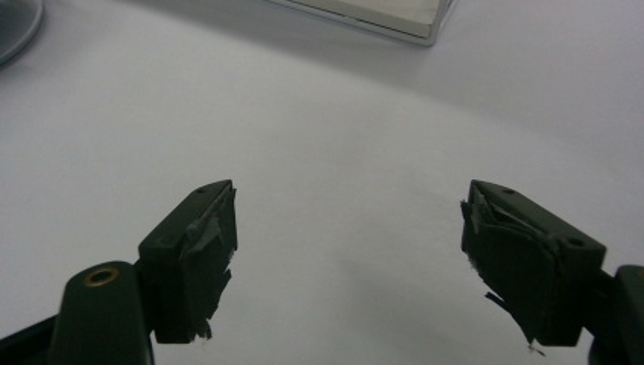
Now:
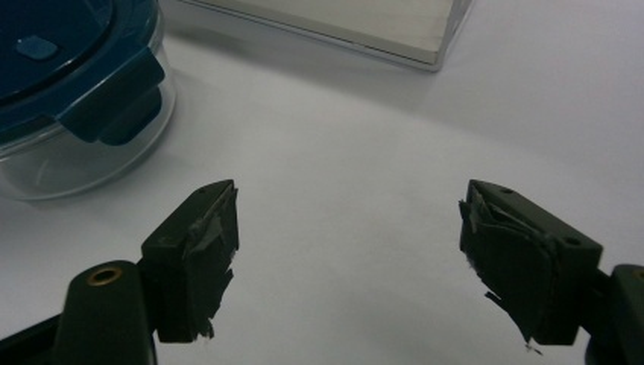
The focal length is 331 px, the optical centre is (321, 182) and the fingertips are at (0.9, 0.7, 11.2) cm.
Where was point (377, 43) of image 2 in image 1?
[369, 16]
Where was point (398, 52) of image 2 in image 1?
[391, 25]
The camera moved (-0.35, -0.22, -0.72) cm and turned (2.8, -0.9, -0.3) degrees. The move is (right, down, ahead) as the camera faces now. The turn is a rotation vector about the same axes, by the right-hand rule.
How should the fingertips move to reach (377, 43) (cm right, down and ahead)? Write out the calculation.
In image 1: (369, 16)
Lens distortion: small
Without the rotation = (369, 16) rotated by (-2.8, 0.9, 0.3) degrees = (374, 36)
Shift in y = 36 - 43 = -7 px, too small to triangulate
Depth: about 23.4 cm
Right of the camera = (x - centre x) * depth / focal length = (377 - 321) * 23.4 / 331 = 4.0 cm
Down from the camera = (y - centre y) * depth / focal length = (43 - 182) * 23.4 / 331 = -9.8 cm
From the fingertips = (right, down, depth) - fingertips = (4.0, -9.8, 23.4) - (0.9, 0.7, 11.2) = (3.1, -10.5, 12.2) cm
If I closed now, would that point be between the fingertips? no
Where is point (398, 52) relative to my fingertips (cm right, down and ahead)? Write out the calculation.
In image 1: (391, 25)
Lens distortion: small
Without the rotation = (391, 25) rotated by (-2.8, 0.9, 0.3) degrees = (396, 44)
Shift in y = 44 - 52 = -8 px, too small to triangulate
Depth: about 23.1 cm
Right of the camera = (x - centre x) * depth / focal length = (398 - 321) * 23.1 / 331 = 5.4 cm
Down from the camera = (y - centre y) * depth / focal length = (52 - 182) * 23.1 / 331 = -9.1 cm
From the fingertips = (right, down, depth) - fingertips = (5.4, -9.1, 23.1) - (0.9, 0.7, 11.2) = (4.5, -9.8, 11.9) cm
If I closed now, would that point be between the fingertips? no
